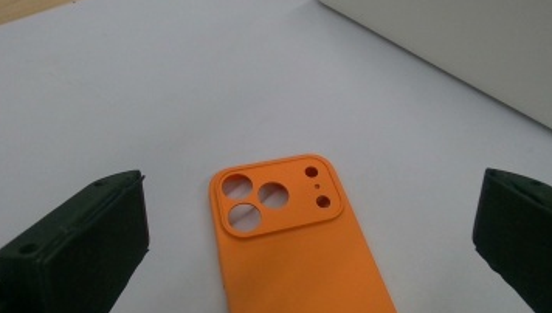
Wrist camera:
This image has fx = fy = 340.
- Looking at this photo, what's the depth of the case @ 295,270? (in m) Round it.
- ~0.16 m
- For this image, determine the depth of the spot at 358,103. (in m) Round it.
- ~0.25 m
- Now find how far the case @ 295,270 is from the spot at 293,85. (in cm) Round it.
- ~14 cm
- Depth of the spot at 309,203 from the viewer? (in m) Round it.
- ~0.18 m
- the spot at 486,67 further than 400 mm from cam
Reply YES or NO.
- NO
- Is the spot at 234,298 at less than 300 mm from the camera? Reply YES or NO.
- YES
